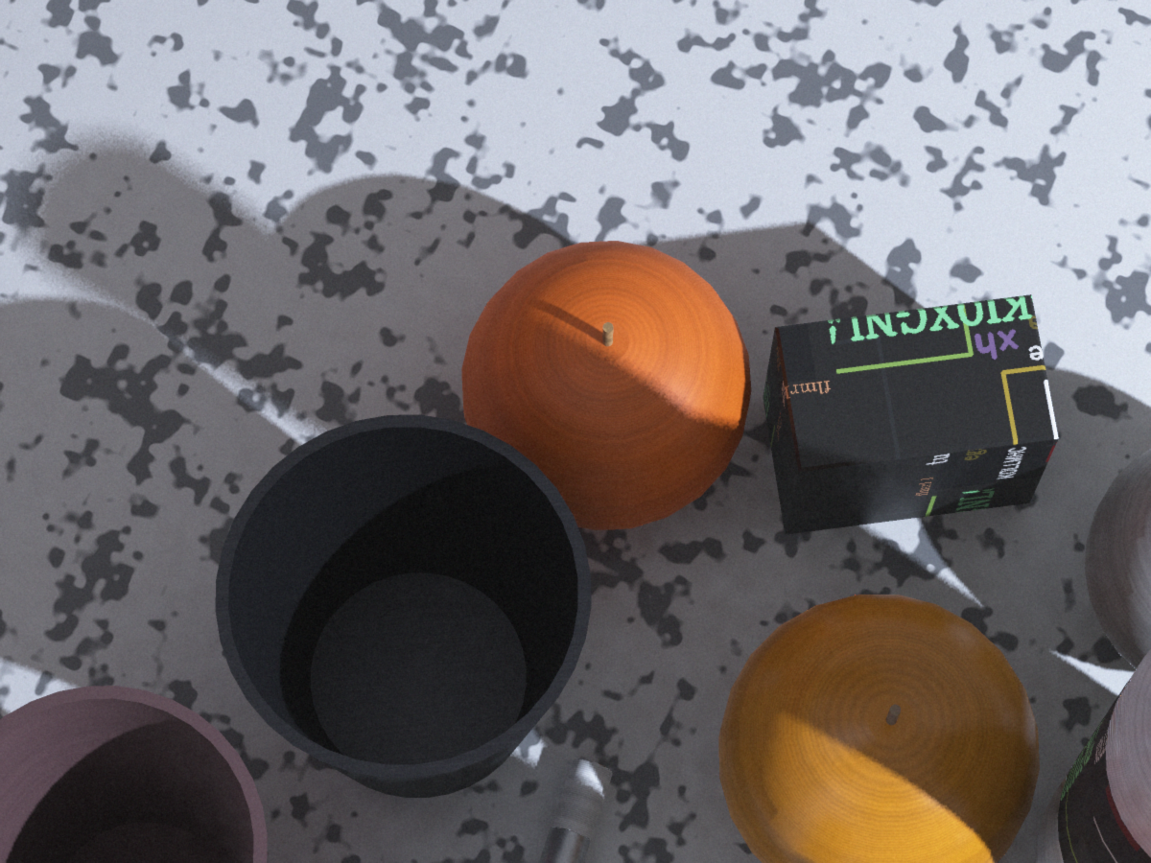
d(pixel <182, 119>, the cup at <404, 601>)	14.7 centimeters
estimated depth of the cup at <404, 601>	85.6 centimeters
distance between pixel <590, 286> and the box at <908, 413>	8.3 centimeters
the box at <908, 413> camera depth	81.7 centimeters
pixel <500, 16> camera range	91.0 centimeters
pixel <1084, 576> to pixel <922, 461> dist	7.0 centimeters
distance from pixel <826, 641> to pixel <816, 547>	7.6 centimeters
lens-to-pixel <182, 119> distance	90.1 centimeters
